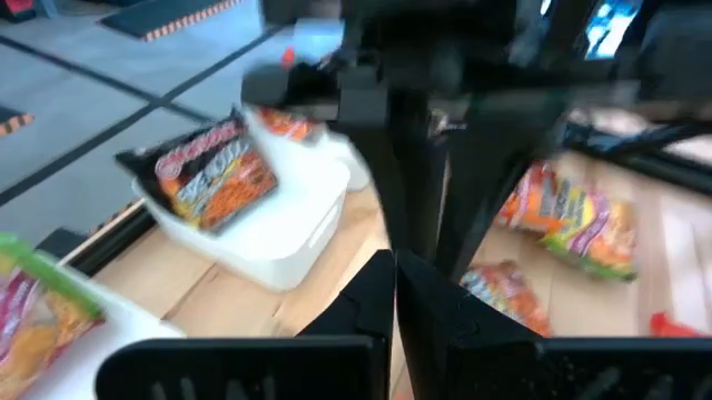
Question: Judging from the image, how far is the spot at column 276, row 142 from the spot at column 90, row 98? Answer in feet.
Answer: around 6 feet

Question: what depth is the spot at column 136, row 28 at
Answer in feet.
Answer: around 8 feet

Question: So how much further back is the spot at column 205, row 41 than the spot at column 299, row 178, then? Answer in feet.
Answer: around 6 feet

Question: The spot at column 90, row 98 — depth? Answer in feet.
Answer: around 6 feet

